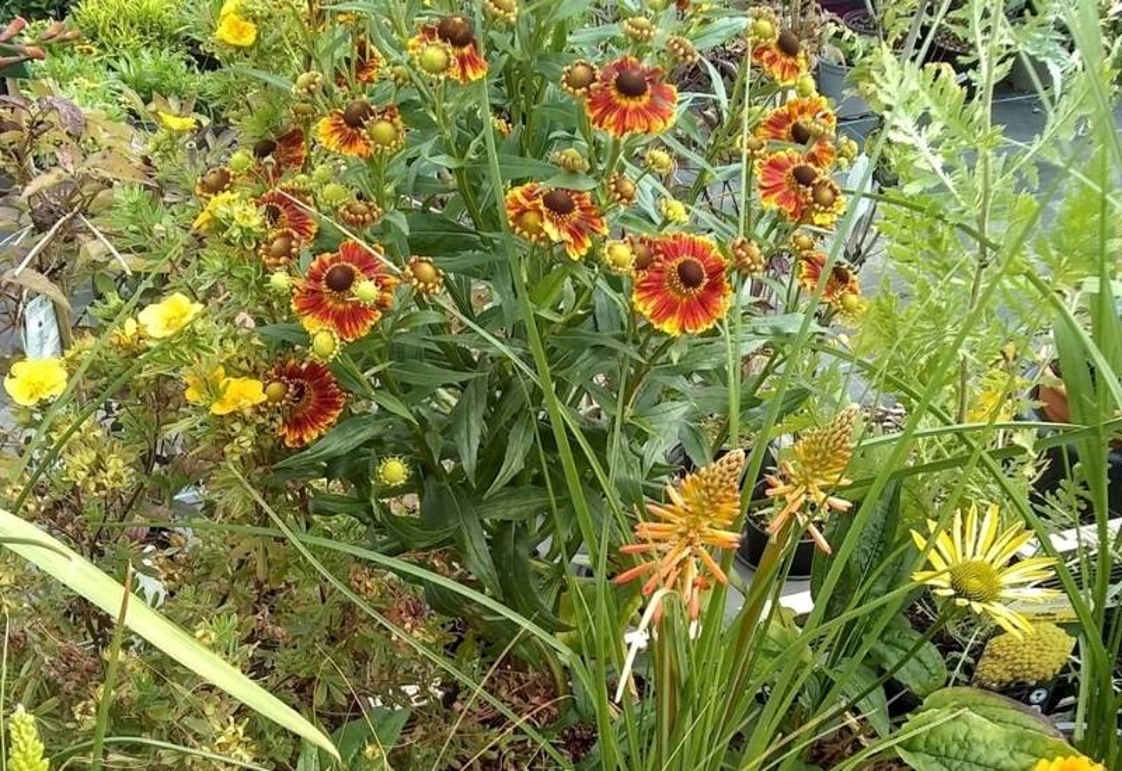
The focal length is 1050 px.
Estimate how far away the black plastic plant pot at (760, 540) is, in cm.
138.8
